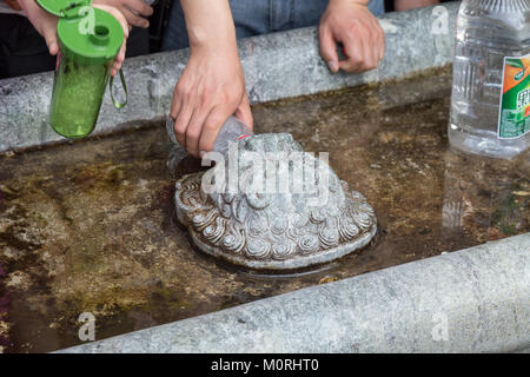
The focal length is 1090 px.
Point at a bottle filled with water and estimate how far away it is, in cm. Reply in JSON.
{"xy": [223, 136], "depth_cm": 147.2}
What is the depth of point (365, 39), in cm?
165.6
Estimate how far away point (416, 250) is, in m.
1.359
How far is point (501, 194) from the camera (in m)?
1.455
